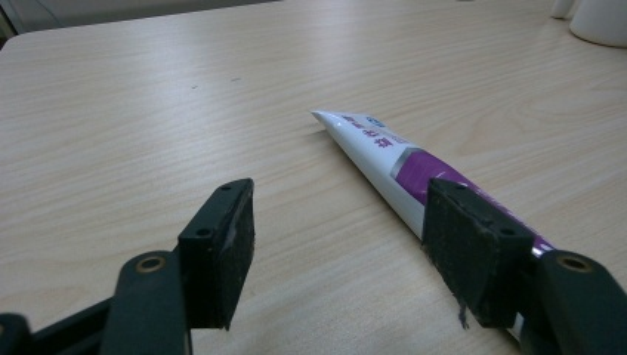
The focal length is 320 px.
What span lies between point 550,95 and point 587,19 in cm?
15.3

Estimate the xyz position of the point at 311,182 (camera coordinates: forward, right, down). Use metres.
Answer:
(0.173, -0.001, 0.003)

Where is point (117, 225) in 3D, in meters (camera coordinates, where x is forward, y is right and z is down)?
(0.150, -0.092, 0.022)

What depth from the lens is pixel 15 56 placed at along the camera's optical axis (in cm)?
28.3

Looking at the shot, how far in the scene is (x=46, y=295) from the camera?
124 mm

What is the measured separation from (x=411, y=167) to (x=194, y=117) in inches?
5.86

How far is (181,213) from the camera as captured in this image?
0.510ft

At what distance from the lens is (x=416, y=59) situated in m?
0.293

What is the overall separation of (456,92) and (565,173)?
9.9cm

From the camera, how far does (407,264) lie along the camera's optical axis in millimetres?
137

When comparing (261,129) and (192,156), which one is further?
(261,129)

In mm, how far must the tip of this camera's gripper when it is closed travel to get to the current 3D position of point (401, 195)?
41

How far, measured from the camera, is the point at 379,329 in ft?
0.383

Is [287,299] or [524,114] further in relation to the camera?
[524,114]

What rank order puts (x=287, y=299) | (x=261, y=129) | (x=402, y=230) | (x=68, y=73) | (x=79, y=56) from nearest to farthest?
1. (x=287, y=299)
2. (x=402, y=230)
3. (x=261, y=129)
4. (x=68, y=73)
5. (x=79, y=56)

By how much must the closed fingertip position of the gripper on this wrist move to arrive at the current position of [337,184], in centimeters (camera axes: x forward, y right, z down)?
(5.9, 0.3, -0.4)

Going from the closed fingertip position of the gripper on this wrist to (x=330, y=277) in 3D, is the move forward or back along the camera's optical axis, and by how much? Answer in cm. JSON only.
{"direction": "forward", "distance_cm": 1.9}

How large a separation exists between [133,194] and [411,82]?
21.5 cm

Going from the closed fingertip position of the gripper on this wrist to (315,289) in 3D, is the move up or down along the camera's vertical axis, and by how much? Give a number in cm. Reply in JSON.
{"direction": "down", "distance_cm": 3.7}

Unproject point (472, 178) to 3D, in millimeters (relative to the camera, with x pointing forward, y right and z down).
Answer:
(177, 88, 0)

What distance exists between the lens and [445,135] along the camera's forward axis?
0.676 ft

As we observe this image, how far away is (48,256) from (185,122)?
0.108 m

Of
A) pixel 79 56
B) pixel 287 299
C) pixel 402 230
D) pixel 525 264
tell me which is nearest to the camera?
pixel 525 264

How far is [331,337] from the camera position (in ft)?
0.376

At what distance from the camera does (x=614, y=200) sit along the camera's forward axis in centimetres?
16.6

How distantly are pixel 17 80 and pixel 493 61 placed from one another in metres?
0.402

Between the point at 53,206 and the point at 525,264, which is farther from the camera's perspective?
the point at 53,206
